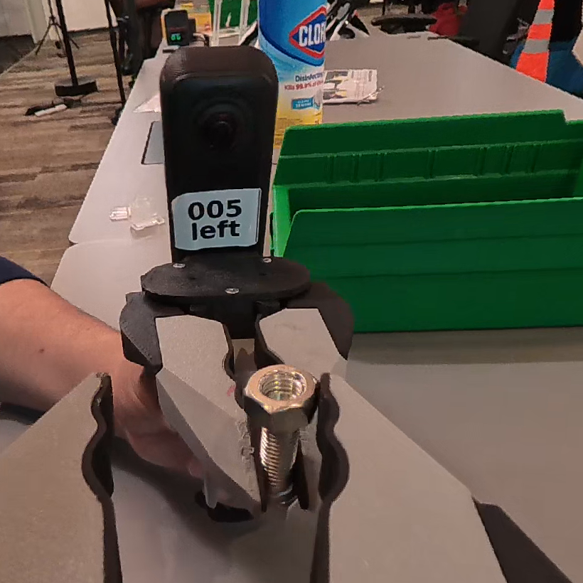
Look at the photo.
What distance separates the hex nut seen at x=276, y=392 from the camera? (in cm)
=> 14.1 centimeters
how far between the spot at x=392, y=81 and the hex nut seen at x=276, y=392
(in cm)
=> 121.7 centimeters
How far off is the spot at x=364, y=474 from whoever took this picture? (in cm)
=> 9.6 centimeters
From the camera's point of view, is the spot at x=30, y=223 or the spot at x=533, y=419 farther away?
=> the spot at x=30, y=223
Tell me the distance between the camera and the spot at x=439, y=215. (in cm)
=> 40.8 centimeters
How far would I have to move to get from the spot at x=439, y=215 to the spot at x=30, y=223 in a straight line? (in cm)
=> 276.8 centimeters
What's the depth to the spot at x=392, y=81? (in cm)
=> 127.4 centimeters
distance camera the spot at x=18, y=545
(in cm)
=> 7.2 centimeters
